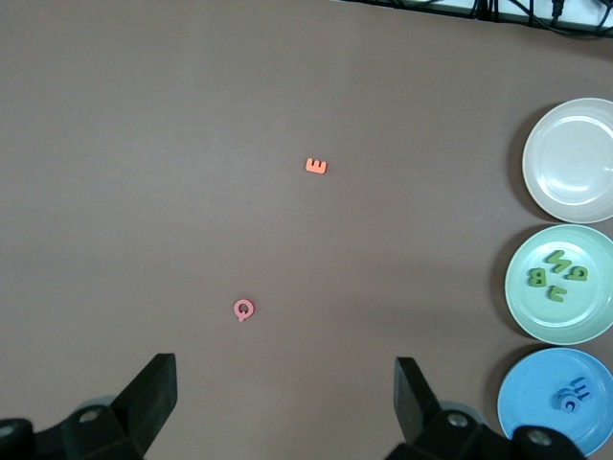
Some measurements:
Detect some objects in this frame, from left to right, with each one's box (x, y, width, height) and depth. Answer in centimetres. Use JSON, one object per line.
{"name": "blue plate", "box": [498, 348, 115, 107], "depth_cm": 61.8}
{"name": "light green plate", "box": [505, 224, 108, 121], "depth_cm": 61.6}
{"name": "white plate", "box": [523, 98, 90, 125], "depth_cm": 60.5}
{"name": "green letter", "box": [529, 268, 18, 20], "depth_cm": 61.2}
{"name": "green letter", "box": [546, 250, 26, 24], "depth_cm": 61.2}
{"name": "green letter", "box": [549, 286, 18, 17], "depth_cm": 61.4}
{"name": "green letter", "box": [566, 266, 22, 15], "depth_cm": 61.0}

